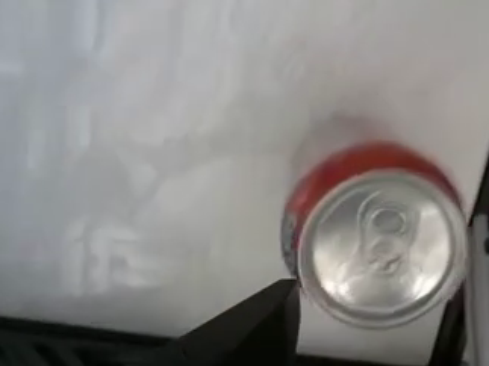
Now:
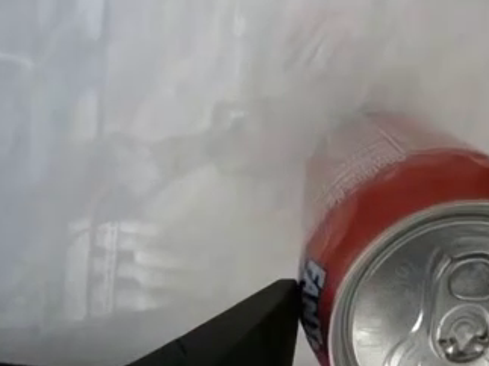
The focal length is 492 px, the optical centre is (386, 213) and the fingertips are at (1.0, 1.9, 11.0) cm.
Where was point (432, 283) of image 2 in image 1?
[362, 224]
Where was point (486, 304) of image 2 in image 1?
[397, 236]
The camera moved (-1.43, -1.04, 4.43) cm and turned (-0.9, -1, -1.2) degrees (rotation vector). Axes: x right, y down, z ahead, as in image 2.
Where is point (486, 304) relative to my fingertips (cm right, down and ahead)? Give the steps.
Same point in image 1: (397, 236)
Lens distortion: small
Corrected for the turn = (397, 236) rotated by (0.9, 1, 1.2) degrees = (405, 229)
Shift in x = 405 − 486 = -81 px
Pixels from centre = 405 − 386 = 19 px
Depth = (focal length × move right − pixels from centre × move ahead) ÷ shift = (492 × (-1.43) − 19 × 4.43) ÷ (-81) = (-703.56 − 84.17) ÷ (-81) = -787.73 ÷ (-81) = 9.7 cm
Right of the camera = (x − centre x) × depth ÷ focal length = (486 − 386) × 9.7 ÷ 492 = 2.0 cm
Down from the camera = (y − centre y) × depth ÷ focal length = (304 − 213) × 9.7 ÷ 492 = 1.8 cm
Offset = (right, down, depth) − fingertips = (2.0, 1.8, 9.7) − (1.0, 1.9, 11.0) = (1.0, -0.1, -1.3) cm
Would the fingertips close on that exact spot? yes
